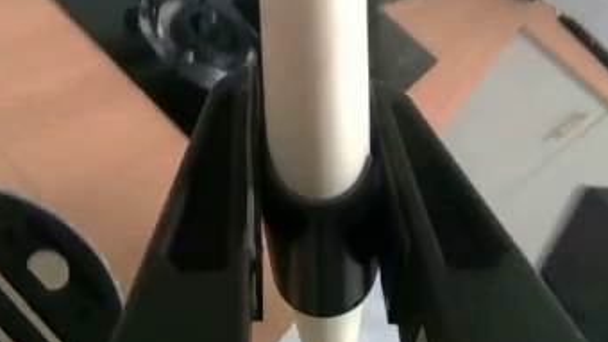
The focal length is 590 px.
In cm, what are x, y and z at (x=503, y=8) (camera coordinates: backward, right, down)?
(-176.3, 60.7, -49.9)

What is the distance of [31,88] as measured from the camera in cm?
57.3

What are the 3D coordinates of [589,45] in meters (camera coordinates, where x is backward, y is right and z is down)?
(-2.014, 0.982, -0.435)

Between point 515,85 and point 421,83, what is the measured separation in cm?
96.3

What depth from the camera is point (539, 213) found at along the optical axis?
6.678ft

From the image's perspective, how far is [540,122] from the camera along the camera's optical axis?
1901 millimetres

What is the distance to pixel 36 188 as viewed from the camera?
1.665ft

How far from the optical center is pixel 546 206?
2.014 m

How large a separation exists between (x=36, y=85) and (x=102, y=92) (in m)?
0.073

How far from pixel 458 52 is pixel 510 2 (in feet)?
2.353

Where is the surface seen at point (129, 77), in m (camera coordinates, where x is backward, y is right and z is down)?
(-0.659, -0.204, -0.109)

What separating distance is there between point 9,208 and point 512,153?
1.918 m

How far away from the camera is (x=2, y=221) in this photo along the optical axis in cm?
25.9

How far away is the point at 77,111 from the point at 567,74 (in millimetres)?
1619

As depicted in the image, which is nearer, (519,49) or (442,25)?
(442,25)

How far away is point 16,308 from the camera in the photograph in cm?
24.0

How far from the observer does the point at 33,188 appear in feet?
1.656

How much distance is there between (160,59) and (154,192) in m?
0.193

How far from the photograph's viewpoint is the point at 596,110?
181.4 centimetres
